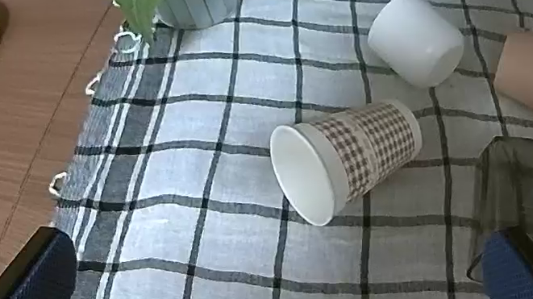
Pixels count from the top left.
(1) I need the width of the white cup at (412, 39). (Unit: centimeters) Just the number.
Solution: 8.2
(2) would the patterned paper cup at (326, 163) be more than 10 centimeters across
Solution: No.
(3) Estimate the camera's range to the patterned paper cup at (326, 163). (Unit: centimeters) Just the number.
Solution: 30.3
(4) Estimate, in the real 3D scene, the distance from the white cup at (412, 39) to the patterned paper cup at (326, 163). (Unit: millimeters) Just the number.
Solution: 152
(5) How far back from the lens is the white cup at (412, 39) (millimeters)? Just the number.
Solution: 399
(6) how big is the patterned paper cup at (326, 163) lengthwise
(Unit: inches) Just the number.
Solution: 4.2
